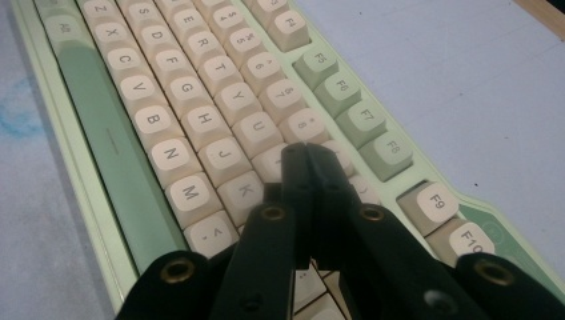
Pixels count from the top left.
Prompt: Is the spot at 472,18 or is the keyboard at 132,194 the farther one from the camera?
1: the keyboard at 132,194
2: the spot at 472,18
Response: 2

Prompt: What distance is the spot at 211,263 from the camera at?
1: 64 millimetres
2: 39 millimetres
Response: 1

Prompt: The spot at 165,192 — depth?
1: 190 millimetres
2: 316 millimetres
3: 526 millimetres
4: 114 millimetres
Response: 4

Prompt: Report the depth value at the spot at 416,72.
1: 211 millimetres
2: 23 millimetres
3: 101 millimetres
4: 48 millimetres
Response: 1

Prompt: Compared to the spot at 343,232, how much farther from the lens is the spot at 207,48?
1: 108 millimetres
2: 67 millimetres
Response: 2

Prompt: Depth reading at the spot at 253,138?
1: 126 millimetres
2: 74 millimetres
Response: 1

